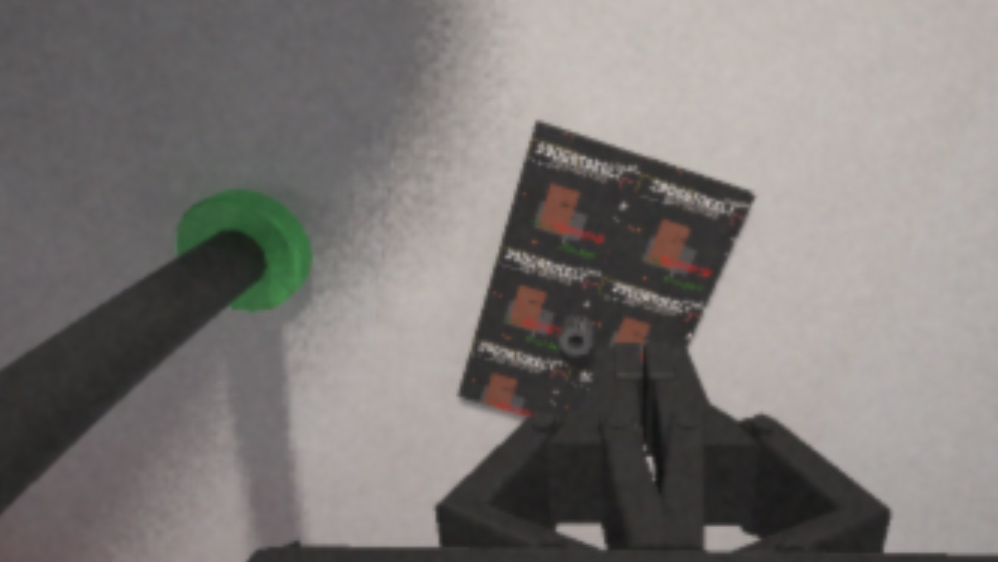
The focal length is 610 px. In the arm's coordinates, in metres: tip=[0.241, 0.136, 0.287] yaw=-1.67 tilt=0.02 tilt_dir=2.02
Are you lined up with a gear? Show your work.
Gear: pixel (575, 335)
Spot straight below the gripper: (625, 145)
Gap right in the picture ≈ -0.033 m
Gap up in the picture ≈ -0.130 m
Picture right, in the arm's axes = (cos(yaw), sin(yaw)) = (cos(-1.67), sin(-1.67)) = (-0.099, -0.995)
Picture up, in the arm's axes = (-sin(yaw), cos(yaw)) = (0.995, -0.099)
Move = gap right * picture right + gap up * picture up = -0.033 * (-0.099, -0.995) + (-0.130) * (0.995, -0.099) = (-0.126, 0.046) m
New position = tip + move = (0.241, 0.136) + (-0.126, 0.046) = (0.115, 0.182) m
Length of the move = sqrt((-0.126)^2 + 0.046^2) = 0.134 m
Lined up (within 0.02 m)? 0.134 >= 0.02, so no
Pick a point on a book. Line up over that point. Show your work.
Book: pixel (596, 265)
Spot straight below the gripper: (625, 145)
Gap right in the picture ≈ -0.019 m
Gap up in the picture ≈ -0.085 m
Picture right, in the arm's axes = (cos(yaw), sin(yaw)) = (cos(-1.67), sin(-1.67)) = (-0.099, -0.995)
Picture up, in the arm's axes = (-sin(yaw), cos(yaw)) = (0.995, -0.099)
Move = gap right * picture right + gap up * picture up = -0.019 * (-0.099, -0.995) + (-0.085) * (0.995, -0.099) = (-0.083, 0.027) m
New position = tip + move = (0.241, 0.136) + (-0.083, 0.027) = (0.158, 0.163) m
Length of the move = sqrt((-0.083)^2 + 0.027^2) = 0.087 m
Lined up before moving (within 0.02 m)? 0.087 >= 0.02, so no
